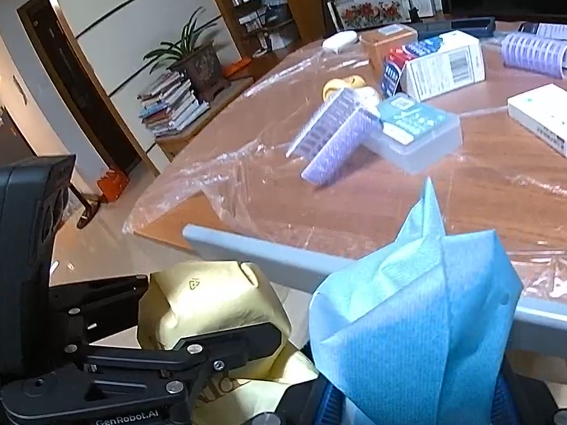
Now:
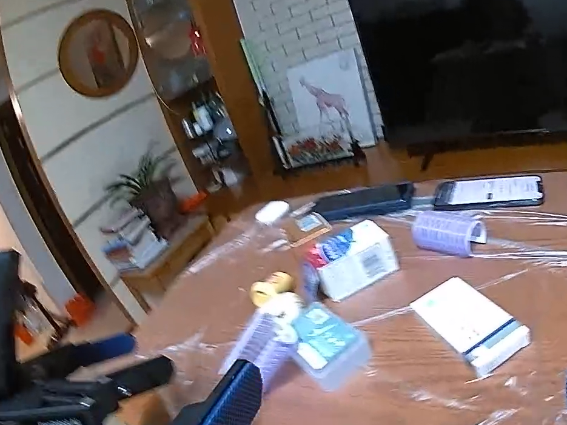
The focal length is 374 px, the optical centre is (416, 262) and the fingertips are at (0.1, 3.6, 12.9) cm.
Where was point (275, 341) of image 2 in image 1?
[357, 112]
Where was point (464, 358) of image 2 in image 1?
out of view
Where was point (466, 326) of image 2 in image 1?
out of view
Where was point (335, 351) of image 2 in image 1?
[424, 130]
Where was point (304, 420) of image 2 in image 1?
[379, 204]
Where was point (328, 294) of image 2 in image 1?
[409, 94]
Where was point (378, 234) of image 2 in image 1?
[468, 39]
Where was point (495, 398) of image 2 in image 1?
out of view
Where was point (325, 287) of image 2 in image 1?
[407, 86]
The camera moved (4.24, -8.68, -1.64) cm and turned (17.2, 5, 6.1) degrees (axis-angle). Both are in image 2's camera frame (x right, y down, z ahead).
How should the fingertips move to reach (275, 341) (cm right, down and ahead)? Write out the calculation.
In image 1: (357, 112)
Lens distortion: too large to triangulate
Estimated depth ~ 28.3 cm
Right of the camera ~ -11.4 cm
Down from the camera ~ 6.4 cm
Offset = (right, down, depth) - fingertips = (-11.4, 6.4, 28.3) - (0.1, 3.6, 12.9) = (-11.5, 2.8, 15.4) cm
Between the fingers? no
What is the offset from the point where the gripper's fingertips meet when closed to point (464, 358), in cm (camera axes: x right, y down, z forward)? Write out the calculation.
In image 1: out of view, so can't triangulate
Estimated depth ~ 27.6 cm
Right of the camera ~ 3.7 cm
Down from the camera ~ 7.2 cm
Offset = (right, down, depth) - fingertips = (3.7, 7.2, 27.6) - (0.1, 3.6, 12.9) = (3.6, 3.6, 14.7) cm
Between the fingers? no
